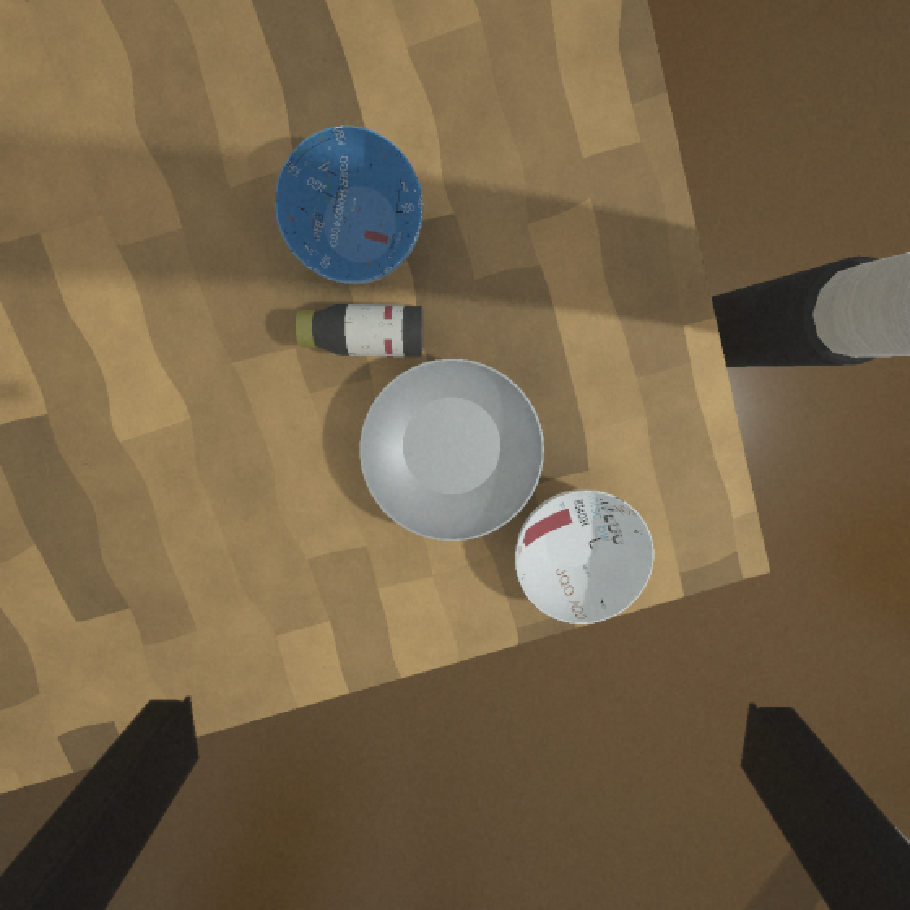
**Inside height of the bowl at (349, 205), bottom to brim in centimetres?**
5.1 cm

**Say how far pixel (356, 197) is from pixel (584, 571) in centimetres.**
38.5 cm

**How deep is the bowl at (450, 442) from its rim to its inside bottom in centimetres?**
3.5 cm

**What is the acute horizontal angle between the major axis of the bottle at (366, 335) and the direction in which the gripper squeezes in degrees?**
1 degree

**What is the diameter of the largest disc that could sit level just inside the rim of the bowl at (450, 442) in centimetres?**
14.9 cm

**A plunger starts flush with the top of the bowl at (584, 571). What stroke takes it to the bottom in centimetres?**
4.6 cm

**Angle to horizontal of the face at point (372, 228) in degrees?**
0 degrees

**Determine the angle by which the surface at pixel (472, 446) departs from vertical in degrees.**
90 degrees

